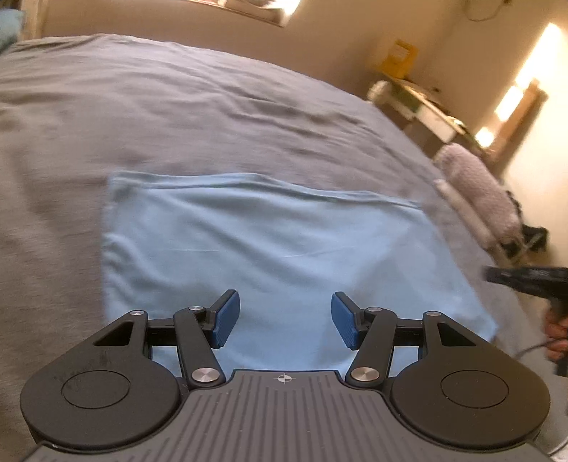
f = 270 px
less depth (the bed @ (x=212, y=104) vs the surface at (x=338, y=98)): The bed @ (x=212, y=104)
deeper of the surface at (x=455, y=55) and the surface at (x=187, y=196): The surface at (x=455, y=55)
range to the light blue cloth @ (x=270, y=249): 24.0 centimeters
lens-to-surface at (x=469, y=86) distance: 141.4 centimeters
